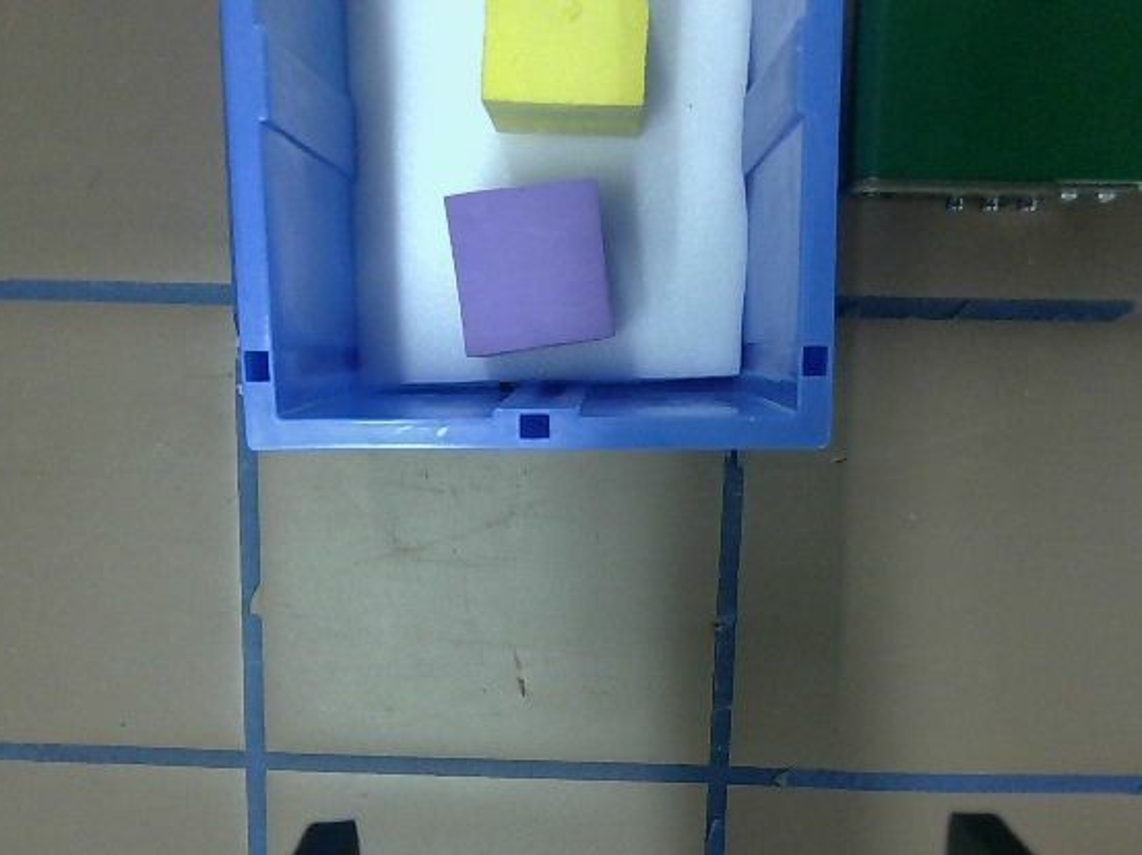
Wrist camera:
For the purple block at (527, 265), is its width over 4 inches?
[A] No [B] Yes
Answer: A
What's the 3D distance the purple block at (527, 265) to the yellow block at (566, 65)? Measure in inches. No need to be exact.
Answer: 3 inches
